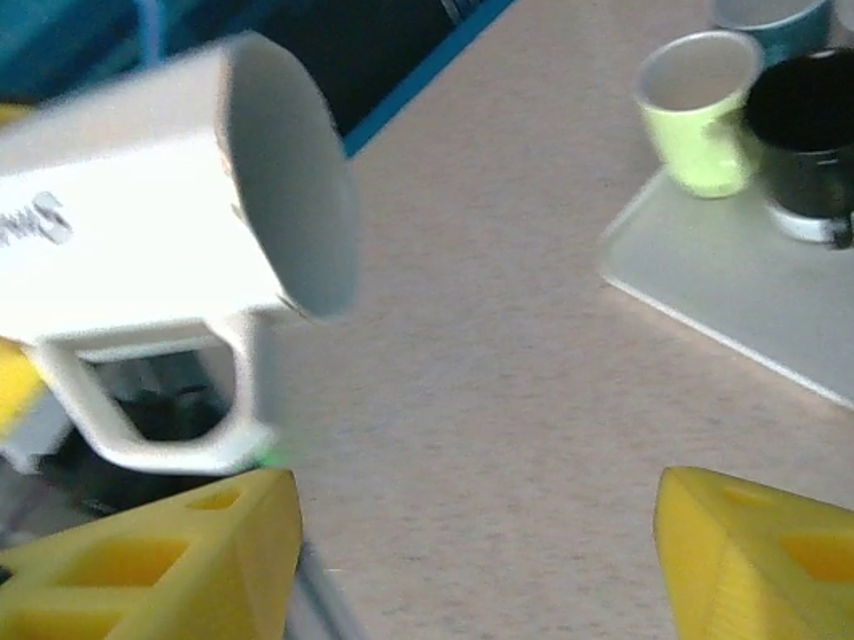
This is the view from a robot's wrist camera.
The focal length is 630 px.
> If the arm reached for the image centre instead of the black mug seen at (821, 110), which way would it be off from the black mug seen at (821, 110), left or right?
Left.
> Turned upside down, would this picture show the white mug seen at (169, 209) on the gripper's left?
No.
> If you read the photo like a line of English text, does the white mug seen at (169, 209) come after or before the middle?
Before.
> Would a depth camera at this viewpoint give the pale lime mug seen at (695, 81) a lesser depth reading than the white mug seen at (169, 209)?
No.
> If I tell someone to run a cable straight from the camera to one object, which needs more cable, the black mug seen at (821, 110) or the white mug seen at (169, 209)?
The black mug.
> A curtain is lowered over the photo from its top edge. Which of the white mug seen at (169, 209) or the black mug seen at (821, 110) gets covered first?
The black mug.
